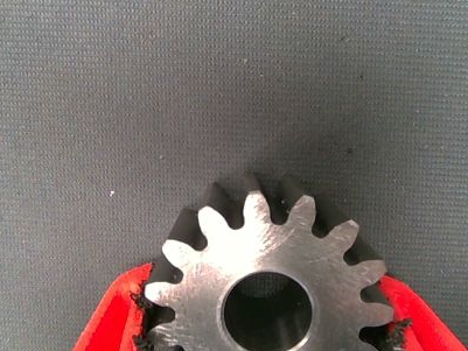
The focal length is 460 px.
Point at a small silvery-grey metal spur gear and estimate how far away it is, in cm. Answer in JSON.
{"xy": [271, 309], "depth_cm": 8.7}
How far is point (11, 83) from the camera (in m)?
0.09
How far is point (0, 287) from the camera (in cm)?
10.0
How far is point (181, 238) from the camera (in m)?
0.07
